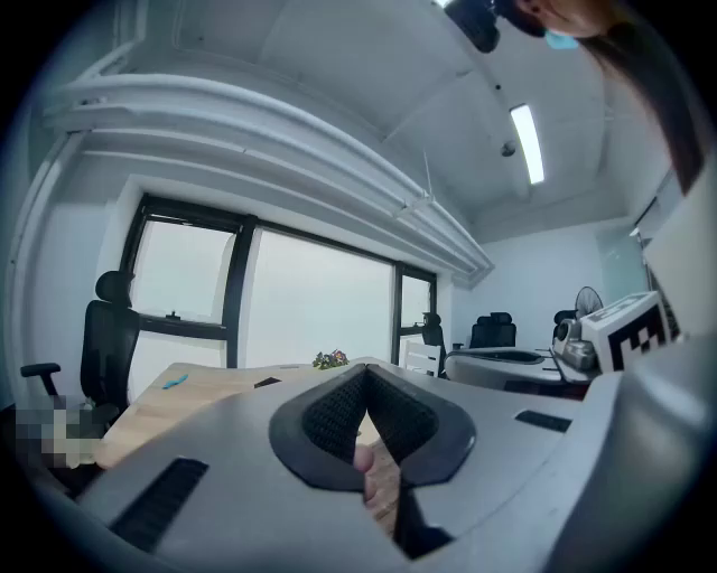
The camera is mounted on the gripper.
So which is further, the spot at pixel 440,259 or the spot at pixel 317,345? spot at pixel 440,259
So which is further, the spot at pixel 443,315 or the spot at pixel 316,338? spot at pixel 443,315
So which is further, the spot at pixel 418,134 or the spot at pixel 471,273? spot at pixel 471,273
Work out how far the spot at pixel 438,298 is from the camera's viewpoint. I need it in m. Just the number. 2.46
